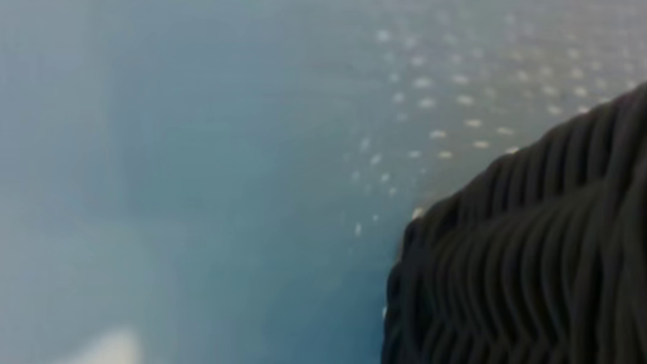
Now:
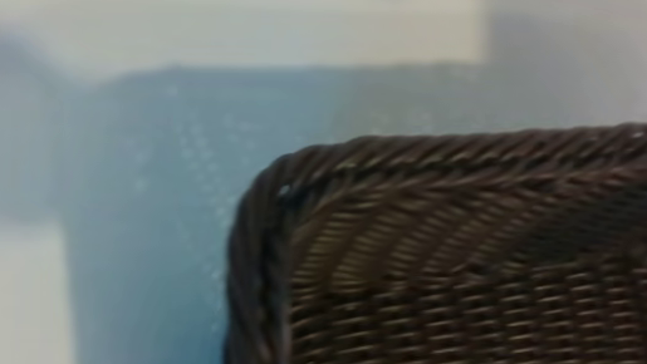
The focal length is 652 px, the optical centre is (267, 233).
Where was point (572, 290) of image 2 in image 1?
out of view
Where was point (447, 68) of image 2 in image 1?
out of view
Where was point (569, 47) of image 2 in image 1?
out of view
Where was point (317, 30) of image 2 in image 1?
out of view
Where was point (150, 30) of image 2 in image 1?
out of view
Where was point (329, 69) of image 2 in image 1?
out of view
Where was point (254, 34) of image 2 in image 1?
out of view
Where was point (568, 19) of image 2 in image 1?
out of view
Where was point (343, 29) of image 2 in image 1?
out of view
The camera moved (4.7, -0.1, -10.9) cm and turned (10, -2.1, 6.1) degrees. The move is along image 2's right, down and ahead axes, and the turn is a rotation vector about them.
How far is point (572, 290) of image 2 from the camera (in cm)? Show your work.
Match in image 1: out of view, so can't triangulate
Estimated depth ≈ 38.7 cm
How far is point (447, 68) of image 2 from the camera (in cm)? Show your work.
Match in image 1: out of view, so can't triangulate
Estimated depth ≈ 40.4 cm
